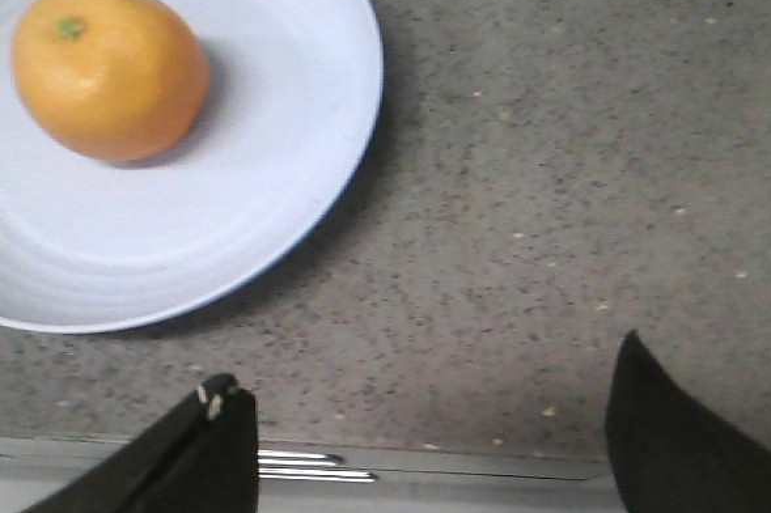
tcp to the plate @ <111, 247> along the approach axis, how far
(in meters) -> Around 0.162 meters.
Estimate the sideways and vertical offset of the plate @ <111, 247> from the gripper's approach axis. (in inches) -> Left 5.3 inches, down 1.2 inches.
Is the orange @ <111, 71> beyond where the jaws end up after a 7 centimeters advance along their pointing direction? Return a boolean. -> True
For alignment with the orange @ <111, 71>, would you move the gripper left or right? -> Left.
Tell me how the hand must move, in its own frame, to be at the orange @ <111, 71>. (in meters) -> Left 0.119 meters, up 0.044 meters, forward 0.155 meters.
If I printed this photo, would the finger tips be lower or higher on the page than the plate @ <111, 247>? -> Lower.
